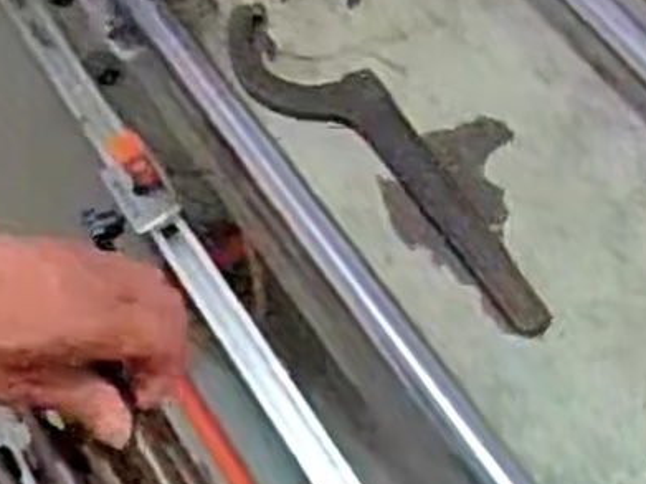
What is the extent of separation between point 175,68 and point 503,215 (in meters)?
0.234

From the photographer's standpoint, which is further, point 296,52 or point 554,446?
point 296,52

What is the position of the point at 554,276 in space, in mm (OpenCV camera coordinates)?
(140, 21, 775)

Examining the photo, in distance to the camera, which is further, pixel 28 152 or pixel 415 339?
pixel 28 152

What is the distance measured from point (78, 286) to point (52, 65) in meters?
0.416

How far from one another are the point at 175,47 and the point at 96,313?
0.316 m

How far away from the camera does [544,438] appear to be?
75.0cm

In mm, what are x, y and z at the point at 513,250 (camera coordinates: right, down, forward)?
(117, 5, 789)

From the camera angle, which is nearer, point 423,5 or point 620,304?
point 620,304

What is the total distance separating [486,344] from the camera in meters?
0.775

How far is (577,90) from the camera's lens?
836 mm

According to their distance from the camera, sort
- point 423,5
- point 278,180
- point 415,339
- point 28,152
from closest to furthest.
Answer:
point 415,339 < point 278,180 < point 423,5 < point 28,152

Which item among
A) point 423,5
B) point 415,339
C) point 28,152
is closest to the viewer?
point 415,339

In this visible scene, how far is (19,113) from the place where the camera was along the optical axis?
110.6cm

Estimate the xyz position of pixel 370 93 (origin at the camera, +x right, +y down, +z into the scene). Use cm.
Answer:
(3.2, -9.9, 86.3)

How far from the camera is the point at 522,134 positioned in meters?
0.830

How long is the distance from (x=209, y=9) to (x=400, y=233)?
0.221 m

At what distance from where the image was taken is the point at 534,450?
0.749 m

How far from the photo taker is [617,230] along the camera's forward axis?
78.0 cm

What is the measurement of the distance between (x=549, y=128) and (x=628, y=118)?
5.1cm

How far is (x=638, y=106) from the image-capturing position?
32.42 inches

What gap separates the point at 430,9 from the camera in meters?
0.888

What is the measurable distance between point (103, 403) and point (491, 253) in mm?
286
